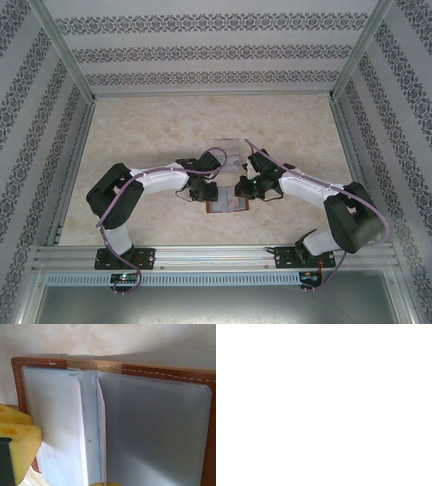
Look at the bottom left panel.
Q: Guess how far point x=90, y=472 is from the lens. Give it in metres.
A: Roughly 0.133 metres
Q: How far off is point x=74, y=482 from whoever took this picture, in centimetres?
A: Roughly 14.5 centimetres
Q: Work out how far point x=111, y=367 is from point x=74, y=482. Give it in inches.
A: Roughly 3.4 inches
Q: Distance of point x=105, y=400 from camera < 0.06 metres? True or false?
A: False
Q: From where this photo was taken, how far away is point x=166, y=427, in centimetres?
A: Roughly 10.2 centimetres
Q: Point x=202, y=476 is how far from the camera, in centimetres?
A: Roughly 9.7 centimetres
